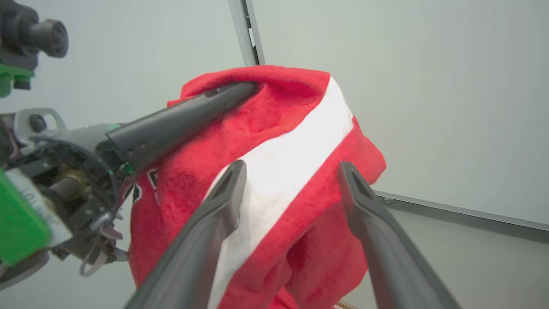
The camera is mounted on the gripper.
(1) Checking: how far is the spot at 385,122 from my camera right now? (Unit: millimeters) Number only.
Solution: 624
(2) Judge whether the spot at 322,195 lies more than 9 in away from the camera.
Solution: No.
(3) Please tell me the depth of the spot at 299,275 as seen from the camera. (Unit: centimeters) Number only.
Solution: 13.1
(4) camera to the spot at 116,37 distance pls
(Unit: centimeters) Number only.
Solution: 49.4
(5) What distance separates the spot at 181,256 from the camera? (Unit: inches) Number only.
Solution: 2.6
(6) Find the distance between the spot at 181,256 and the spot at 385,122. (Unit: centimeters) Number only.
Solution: 66.0
